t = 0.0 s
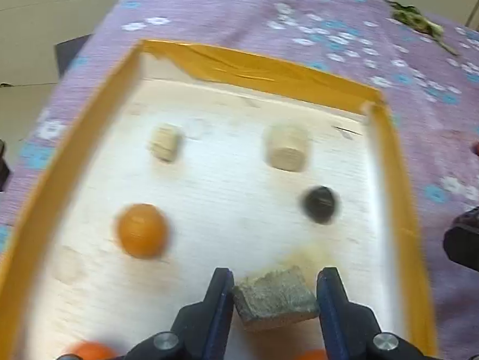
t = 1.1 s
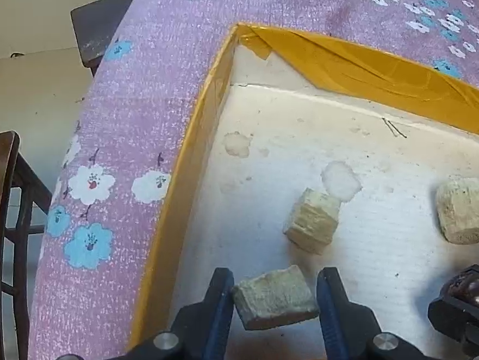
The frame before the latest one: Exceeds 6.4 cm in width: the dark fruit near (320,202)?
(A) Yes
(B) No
B
